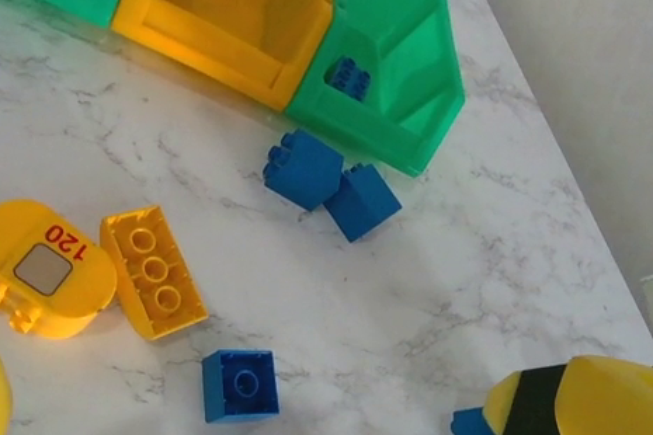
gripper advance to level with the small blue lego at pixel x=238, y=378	12.4 cm
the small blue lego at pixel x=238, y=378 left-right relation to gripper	left
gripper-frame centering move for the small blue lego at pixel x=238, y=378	left by 2.3 cm, then down by 13.0 cm
